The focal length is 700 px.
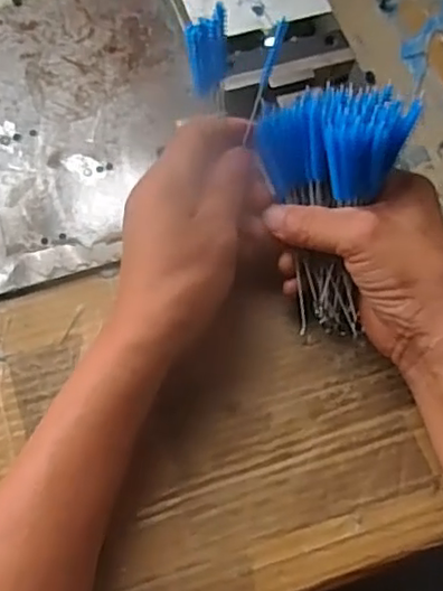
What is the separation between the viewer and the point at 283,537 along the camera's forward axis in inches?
15.76

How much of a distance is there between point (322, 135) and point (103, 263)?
158mm

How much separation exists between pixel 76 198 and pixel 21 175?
0.042 metres

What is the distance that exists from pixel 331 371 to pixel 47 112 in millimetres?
260

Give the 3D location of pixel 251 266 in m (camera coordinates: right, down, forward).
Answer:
(0.017, -0.018, 0.423)

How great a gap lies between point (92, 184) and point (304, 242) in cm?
15.3

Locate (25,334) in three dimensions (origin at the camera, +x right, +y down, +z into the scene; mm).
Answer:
(-122, 23, 427)

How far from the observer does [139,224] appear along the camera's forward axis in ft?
1.230

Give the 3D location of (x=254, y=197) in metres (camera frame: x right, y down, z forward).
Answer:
(0.019, -0.059, 0.417)

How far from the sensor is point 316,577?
1.296 feet

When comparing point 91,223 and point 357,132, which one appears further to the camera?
point 91,223

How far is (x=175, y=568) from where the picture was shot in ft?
1.267

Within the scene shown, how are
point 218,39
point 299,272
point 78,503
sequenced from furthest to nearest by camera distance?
point 299,272, point 218,39, point 78,503

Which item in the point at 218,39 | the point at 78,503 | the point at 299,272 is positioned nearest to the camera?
the point at 78,503

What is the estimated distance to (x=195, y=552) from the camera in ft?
1.283

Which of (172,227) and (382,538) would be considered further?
(382,538)

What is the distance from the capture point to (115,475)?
362 millimetres

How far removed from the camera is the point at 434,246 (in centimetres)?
37.8

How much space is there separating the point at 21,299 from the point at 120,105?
15.5 cm

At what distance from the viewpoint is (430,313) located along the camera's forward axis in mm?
372

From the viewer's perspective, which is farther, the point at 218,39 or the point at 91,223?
the point at 91,223

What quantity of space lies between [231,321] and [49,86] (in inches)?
8.60

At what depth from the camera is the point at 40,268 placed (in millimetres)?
436
